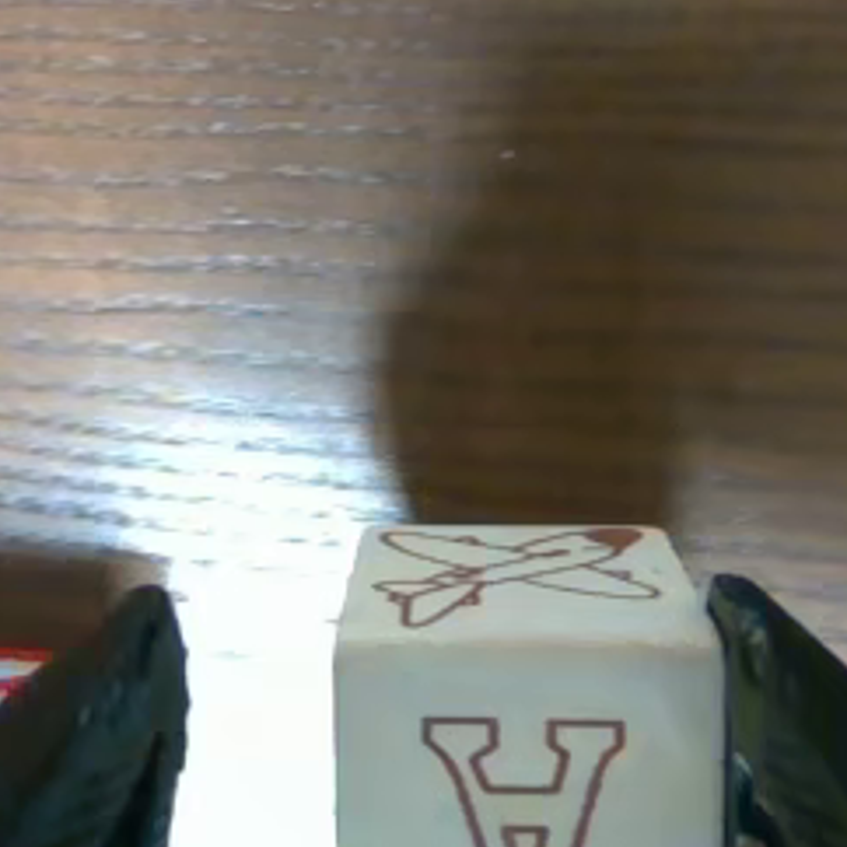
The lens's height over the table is 5 inches.
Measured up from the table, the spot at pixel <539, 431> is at 0 inches.
